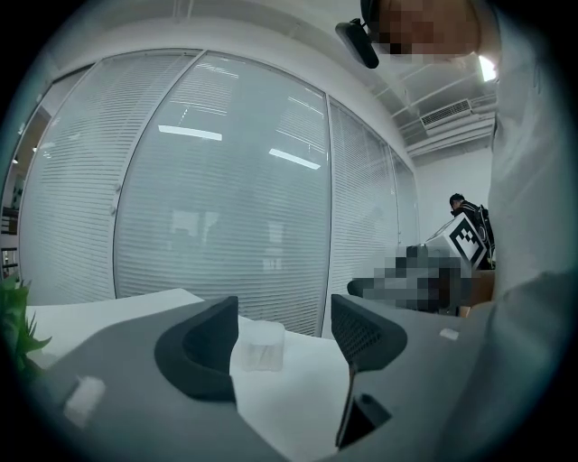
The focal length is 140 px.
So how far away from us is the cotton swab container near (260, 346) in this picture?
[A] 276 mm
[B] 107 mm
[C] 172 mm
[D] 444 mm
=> [C]
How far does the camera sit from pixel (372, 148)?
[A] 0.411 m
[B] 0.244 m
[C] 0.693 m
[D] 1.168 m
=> [D]
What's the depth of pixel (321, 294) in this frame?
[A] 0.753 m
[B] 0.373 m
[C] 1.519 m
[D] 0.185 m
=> [A]
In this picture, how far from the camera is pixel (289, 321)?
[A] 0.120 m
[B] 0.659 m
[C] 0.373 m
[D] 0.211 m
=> [B]
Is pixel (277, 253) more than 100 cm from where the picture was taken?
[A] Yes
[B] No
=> [B]
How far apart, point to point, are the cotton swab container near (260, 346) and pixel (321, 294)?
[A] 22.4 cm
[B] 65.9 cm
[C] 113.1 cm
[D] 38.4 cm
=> [B]
